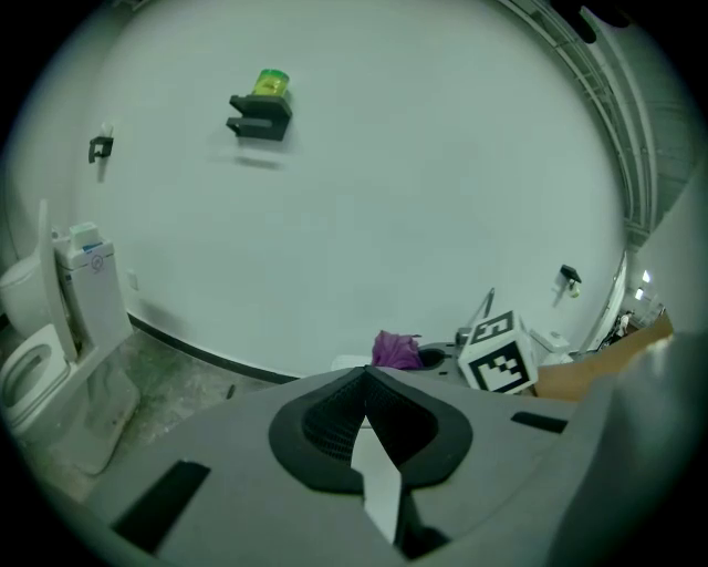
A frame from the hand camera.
Determine whether the point at <293, 300> is positioned farther from the camera than the point at <341, 344>. Answer yes or no.
no

closer one? the point at <274, 138> / the point at <460, 250>
The point at <274, 138> is closer.

Depth to the point at <453, 144>, please. No need to be exact.
Roughly 43 cm from the viewpoint.

Can you tell me which is farther away, the point at <247, 327> or the point at <329, 166>?
That would be the point at <247, 327>.

What's the length of the vector from the point at <293, 300> to the point at <453, 144>? No need to be exact.
Best guess: 80 cm.

How far does the point at <460, 250> sit from the point at <274, 138>? No need to be exact.
74 cm or so.

Please determine how far apart the point at <247, 327> and the point at <341, 344> are. No need to be exact.
Somewhere around 41 cm.

